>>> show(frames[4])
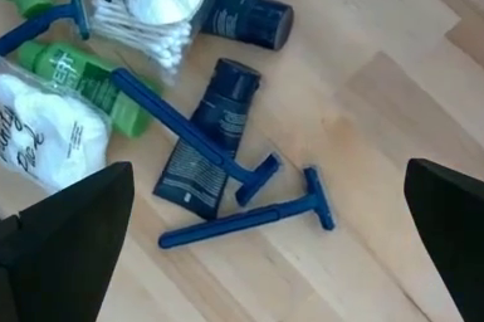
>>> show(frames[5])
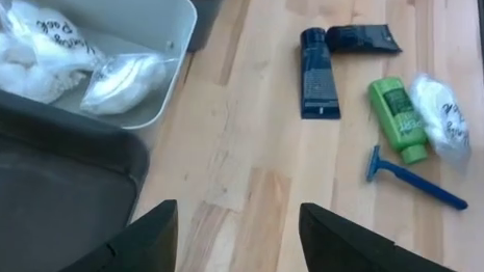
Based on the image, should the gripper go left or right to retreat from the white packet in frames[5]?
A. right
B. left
B
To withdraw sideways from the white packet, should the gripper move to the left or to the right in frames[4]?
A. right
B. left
A
